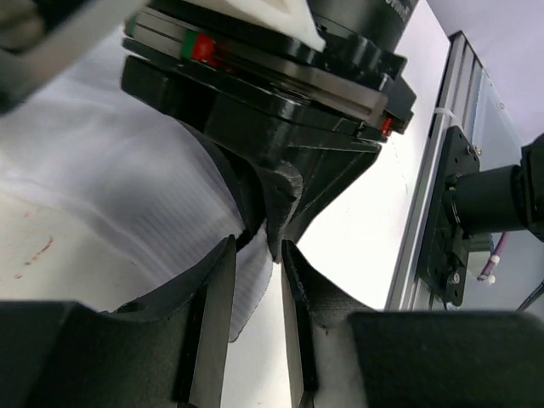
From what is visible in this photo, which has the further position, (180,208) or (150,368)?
(180,208)

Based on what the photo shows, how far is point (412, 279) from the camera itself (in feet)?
0.944

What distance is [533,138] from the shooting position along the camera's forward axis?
1.842 ft

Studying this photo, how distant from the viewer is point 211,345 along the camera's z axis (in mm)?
92

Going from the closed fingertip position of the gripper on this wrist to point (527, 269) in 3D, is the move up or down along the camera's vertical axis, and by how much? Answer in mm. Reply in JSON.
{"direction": "down", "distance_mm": 75}

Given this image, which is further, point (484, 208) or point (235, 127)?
point (484, 208)

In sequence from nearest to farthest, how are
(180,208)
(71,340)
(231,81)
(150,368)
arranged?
1. (71,340)
2. (150,368)
3. (231,81)
4. (180,208)

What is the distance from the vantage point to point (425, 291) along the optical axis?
0.298m

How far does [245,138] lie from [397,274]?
244 mm

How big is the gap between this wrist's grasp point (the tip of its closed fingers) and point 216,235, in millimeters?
39

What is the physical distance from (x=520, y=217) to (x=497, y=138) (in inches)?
10.18

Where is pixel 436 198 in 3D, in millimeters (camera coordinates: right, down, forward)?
(164, -8, 328)

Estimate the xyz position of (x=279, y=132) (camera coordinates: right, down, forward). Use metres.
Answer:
(0.002, -0.016, 0.073)

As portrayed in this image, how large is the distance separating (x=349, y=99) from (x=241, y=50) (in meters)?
0.028

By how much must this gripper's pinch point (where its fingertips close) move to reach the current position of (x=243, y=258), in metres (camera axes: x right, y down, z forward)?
(-0.009, 0.011, 0.031)

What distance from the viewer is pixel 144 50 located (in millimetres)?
89

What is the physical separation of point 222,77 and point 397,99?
6.1 cm

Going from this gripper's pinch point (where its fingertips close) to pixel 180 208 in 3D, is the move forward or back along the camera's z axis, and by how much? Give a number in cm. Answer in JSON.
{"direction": "forward", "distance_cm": 2.1}

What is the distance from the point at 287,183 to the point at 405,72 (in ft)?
1.053

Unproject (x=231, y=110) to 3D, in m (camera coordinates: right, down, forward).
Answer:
(-0.009, -0.022, 0.078)

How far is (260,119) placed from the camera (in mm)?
74

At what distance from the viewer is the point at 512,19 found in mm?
444

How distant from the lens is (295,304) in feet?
0.256

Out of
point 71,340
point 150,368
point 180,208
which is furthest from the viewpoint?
point 180,208

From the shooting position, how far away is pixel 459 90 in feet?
1.437

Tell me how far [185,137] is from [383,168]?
0.186 m

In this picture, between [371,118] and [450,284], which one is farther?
[450,284]
